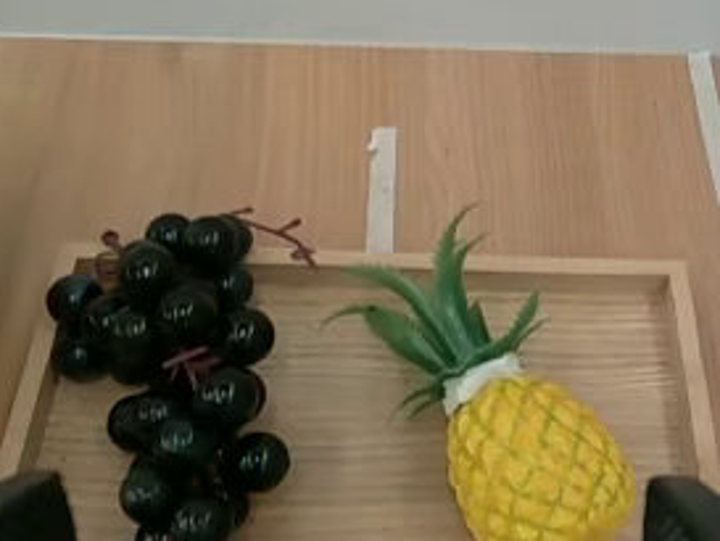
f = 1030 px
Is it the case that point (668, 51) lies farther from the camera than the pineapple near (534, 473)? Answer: yes
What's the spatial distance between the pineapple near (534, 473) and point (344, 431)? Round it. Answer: 4 inches
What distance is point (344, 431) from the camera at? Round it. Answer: 16 inches
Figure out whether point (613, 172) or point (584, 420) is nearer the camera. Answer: point (584, 420)
